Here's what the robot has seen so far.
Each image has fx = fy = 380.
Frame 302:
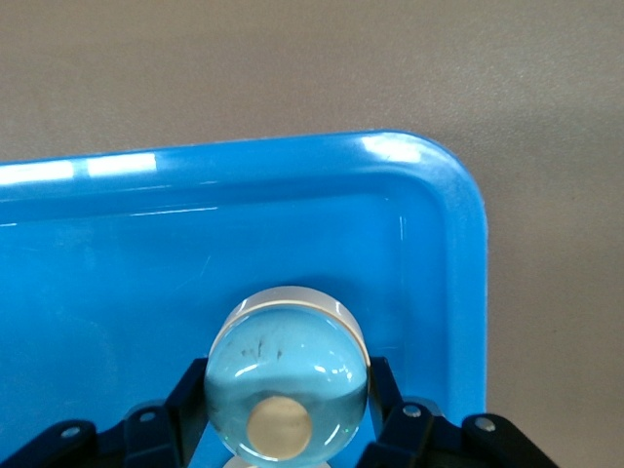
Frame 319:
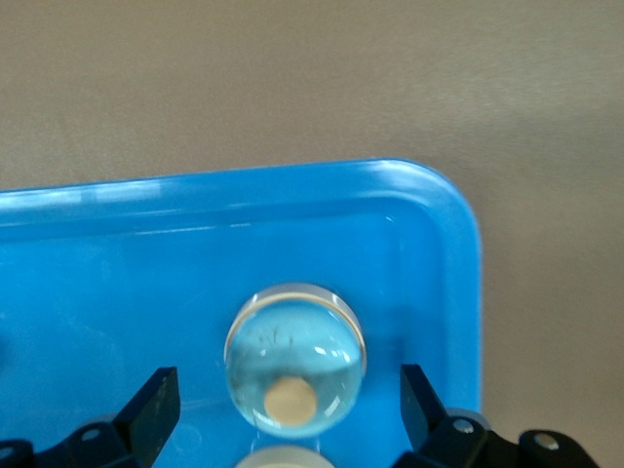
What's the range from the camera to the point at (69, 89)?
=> 166 mm.
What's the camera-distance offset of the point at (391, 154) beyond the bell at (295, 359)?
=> 23 mm.
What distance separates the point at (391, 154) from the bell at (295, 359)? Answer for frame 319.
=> 97 mm.
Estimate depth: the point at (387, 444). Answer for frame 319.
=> 192 mm.
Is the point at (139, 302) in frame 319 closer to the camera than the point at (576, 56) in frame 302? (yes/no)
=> No.
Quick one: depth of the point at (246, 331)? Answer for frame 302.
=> 126 mm.
